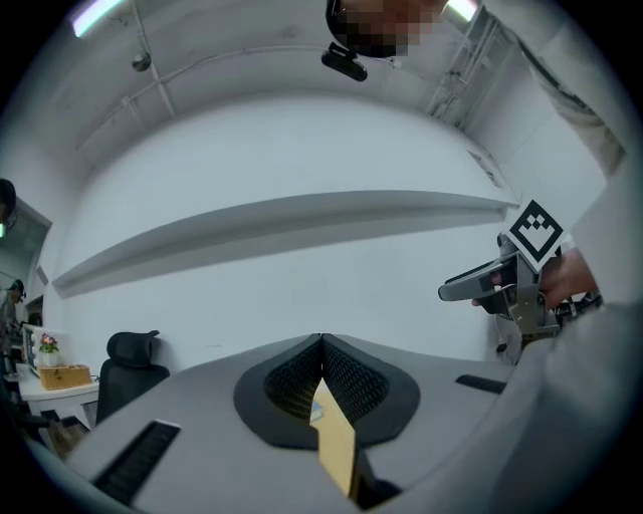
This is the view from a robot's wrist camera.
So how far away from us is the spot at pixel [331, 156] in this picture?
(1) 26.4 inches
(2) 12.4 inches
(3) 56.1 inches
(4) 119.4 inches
1
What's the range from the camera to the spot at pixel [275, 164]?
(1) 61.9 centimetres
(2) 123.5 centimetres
1
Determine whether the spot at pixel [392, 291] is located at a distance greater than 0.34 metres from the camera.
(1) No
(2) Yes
2
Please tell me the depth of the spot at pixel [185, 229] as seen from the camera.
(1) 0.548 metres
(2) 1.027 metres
1
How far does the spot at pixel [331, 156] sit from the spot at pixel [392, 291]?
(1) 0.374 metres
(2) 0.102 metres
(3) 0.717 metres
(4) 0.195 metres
3
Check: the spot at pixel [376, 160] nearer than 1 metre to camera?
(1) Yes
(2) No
1
